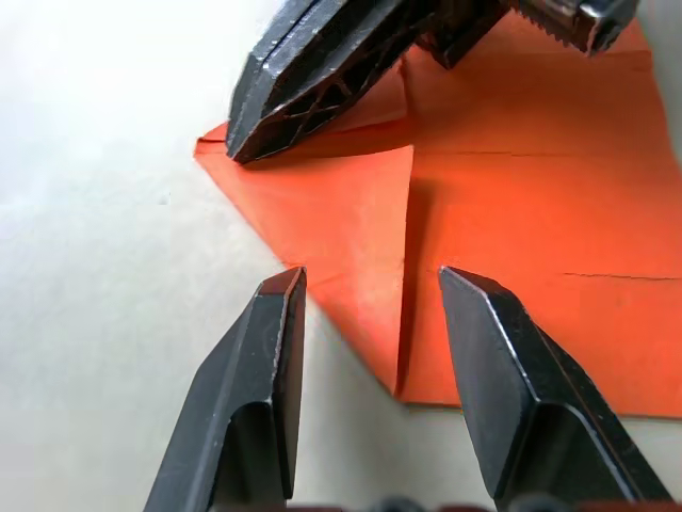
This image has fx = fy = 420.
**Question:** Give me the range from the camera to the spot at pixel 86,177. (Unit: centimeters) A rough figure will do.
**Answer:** 14cm.

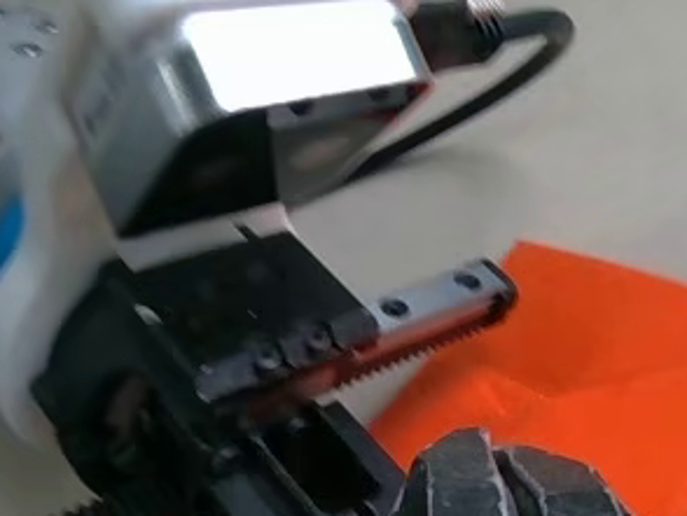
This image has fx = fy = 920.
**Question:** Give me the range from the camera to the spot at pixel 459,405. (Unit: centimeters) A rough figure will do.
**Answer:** 21cm.

